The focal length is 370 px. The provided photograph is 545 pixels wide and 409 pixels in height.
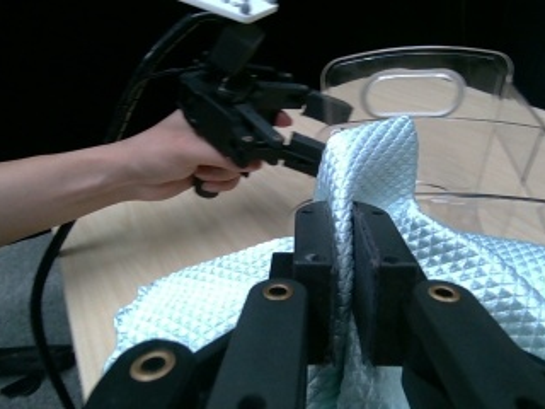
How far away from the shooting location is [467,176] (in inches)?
14.77

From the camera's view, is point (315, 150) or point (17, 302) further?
point (17, 302)

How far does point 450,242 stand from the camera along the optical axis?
111mm

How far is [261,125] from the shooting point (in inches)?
9.83

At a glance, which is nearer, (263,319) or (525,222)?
(263,319)

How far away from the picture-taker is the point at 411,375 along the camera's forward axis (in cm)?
6.8

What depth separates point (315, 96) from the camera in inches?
12.24

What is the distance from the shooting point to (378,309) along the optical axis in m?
0.073

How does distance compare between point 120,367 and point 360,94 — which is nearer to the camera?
point 120,367

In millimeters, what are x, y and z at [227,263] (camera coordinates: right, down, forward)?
(-14, 18, 116)

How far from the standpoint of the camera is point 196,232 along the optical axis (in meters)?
0.372

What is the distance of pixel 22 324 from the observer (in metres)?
1.158

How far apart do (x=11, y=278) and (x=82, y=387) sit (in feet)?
4.336

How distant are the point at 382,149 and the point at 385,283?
0.210 feet

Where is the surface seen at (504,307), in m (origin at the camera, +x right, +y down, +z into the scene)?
(0.059, 0.026, 0.089)

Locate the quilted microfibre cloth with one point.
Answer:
[467,282]

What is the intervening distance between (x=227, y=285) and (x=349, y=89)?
248 millimetres

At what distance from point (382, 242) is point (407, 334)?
19mm

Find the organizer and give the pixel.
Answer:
[452, 109]
